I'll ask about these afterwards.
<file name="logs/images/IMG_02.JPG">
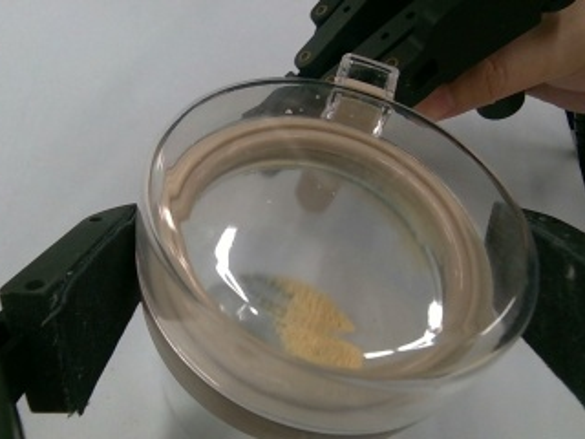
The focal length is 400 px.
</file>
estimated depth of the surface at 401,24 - 13.3 cm.
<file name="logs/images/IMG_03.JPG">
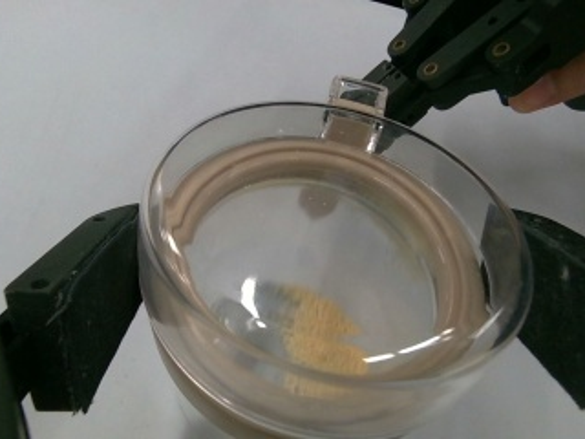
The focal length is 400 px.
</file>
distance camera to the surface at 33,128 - 22.1 cm.
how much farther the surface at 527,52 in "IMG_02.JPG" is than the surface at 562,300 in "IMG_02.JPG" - 6.2 cm.
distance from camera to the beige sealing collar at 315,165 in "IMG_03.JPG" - 10.0 cm.
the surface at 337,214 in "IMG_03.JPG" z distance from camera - 10.2 cm.
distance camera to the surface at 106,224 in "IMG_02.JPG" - 8.1 cm.
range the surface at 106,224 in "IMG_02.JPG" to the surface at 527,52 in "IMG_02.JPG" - 14.9 cm.
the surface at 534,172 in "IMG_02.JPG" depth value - 26.9 cm.
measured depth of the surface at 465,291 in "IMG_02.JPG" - 8.4 cm.
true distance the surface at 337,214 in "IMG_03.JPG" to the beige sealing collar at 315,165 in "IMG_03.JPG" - 1.4 cm.
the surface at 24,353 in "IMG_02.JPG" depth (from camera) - 6.2 cm.
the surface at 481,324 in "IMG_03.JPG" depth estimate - 8.4 cm.
